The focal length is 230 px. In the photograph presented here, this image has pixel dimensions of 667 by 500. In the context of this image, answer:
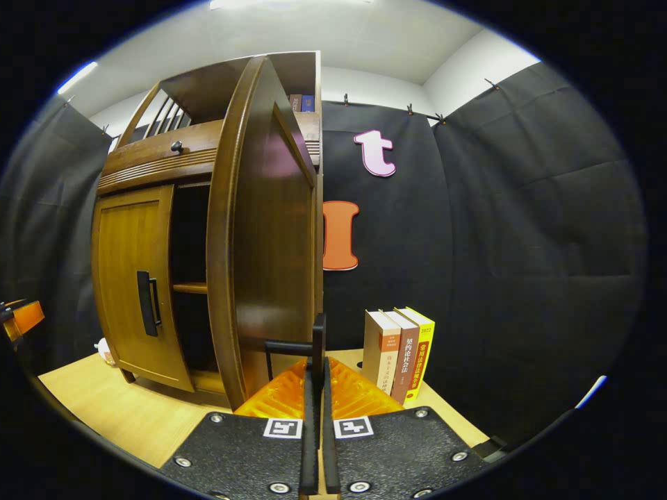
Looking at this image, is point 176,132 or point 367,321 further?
point 367,321

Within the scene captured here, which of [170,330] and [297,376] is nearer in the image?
[297,376]

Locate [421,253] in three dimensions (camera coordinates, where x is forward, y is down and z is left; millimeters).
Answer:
(971, 18, -409)

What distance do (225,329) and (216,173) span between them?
88 millimetres

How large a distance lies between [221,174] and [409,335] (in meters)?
0.47

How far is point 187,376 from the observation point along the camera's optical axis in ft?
1.10

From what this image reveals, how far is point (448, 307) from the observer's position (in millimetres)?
943

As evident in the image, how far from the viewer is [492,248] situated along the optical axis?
757mm

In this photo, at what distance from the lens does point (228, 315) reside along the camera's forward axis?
0.09 metres

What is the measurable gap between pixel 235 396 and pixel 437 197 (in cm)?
114.6

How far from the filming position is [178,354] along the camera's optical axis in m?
0.34

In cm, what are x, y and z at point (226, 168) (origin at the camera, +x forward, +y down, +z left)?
(9.3, -4.7, 5.2)

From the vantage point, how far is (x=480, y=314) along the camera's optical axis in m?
0.76

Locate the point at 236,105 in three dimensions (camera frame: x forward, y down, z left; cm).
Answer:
(9.4, -9.8, 5.4)

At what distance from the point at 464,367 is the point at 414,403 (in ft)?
1.77

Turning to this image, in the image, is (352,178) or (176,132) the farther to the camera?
(352,178)

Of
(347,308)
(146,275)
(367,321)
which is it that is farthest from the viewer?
(347,308)

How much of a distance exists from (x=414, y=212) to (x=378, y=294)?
0.46 m

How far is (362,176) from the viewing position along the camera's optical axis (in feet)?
3.21

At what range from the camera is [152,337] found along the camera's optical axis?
336 millimetres

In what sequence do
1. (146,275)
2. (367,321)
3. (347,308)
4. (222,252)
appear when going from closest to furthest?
(222,252), (146,275), (367,321), (347,308)

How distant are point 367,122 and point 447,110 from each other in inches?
24.49

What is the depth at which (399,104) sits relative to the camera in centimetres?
109.8
